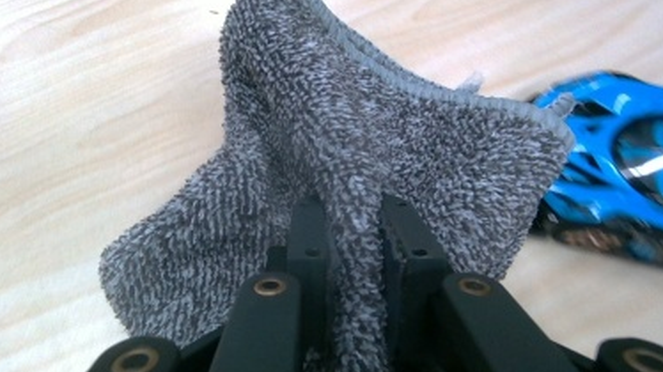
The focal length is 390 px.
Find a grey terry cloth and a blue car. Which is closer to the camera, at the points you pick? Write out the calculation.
Grey terry cloth: pixel (346, 131), depth ≈ 9.8 cm
Blue car: pixel (614, 206), depth ≈ 12.9 cm
Depths: 9.8 < 12.9
Answer: grey terry cloth
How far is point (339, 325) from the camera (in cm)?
7.9
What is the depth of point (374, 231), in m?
0.086
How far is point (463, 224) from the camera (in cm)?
9.7
